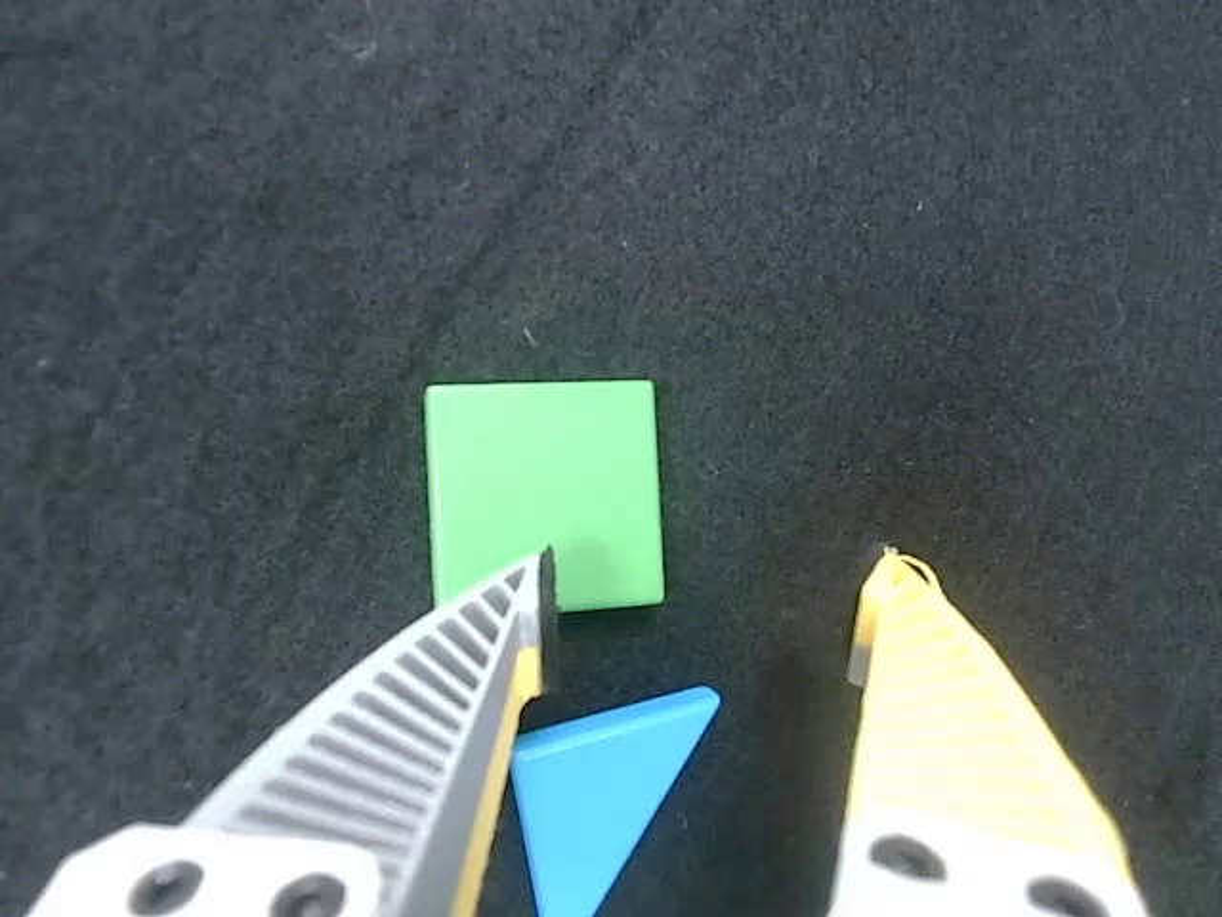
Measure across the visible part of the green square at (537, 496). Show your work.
True size ≈ 3.4 cm
Opposite edges: (431, 500), (658, 492)
Size in pixels = sqrt((658 - 431)^2 + (500 - 492)^2) = 227 px
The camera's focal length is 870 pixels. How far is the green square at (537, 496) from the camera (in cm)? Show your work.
Depth = focal length * true size / size in pixels = 870 * 3.4 / 227 = 13.0 cm
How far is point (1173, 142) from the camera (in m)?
0.167
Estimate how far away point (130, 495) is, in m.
0.125
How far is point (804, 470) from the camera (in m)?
0.148
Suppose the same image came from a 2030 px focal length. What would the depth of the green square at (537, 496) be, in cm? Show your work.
Depth = focal length * true size / size in pixels = 2030 * 3.4 / 227 = 30.4 cm
